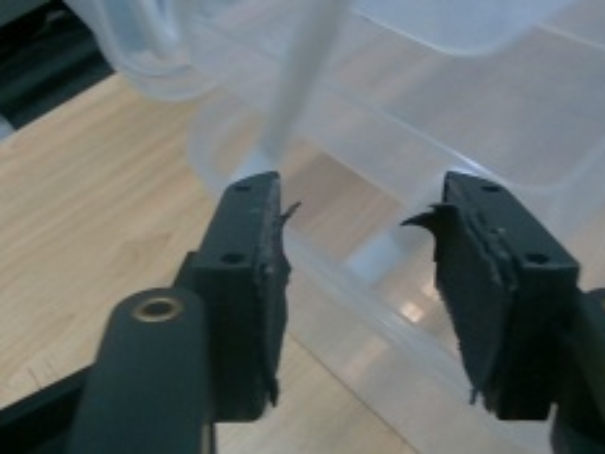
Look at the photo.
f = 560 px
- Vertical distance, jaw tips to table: 142 mm
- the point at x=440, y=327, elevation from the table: 0 mm
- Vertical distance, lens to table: 232 mm
